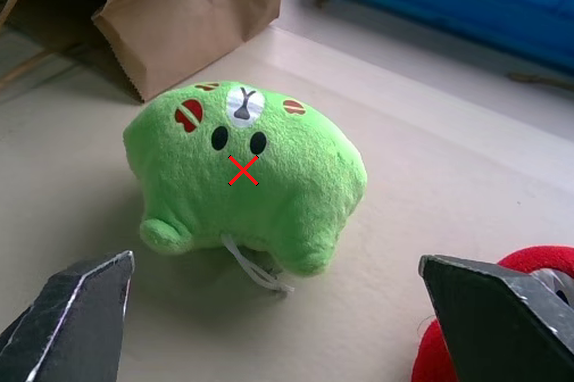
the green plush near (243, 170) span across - 7 cm
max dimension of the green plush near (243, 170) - 10 cm
